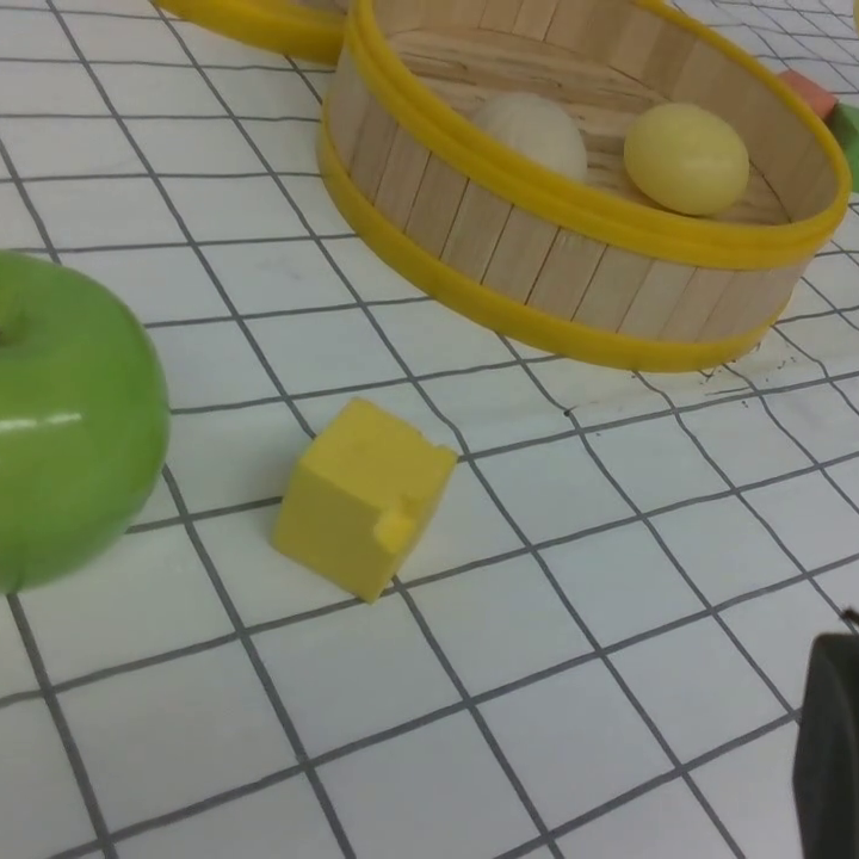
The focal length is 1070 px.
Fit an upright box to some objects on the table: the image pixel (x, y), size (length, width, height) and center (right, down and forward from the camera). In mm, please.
1. yellow cube: [359, 499], [36, 35, 34], [-18, 22, 301] mm

